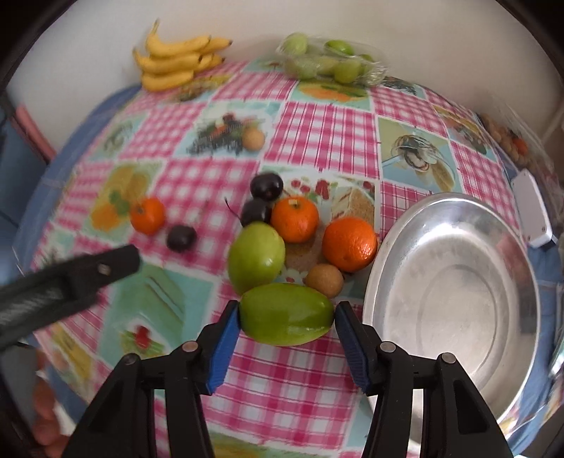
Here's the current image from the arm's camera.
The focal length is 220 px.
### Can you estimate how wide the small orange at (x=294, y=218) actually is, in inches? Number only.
1.4

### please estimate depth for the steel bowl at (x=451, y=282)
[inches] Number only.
6.2

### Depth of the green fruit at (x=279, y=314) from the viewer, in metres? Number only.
0.108

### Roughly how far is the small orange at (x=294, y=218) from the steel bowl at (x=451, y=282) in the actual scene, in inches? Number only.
6.2

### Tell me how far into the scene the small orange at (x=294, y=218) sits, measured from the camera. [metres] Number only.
0.156

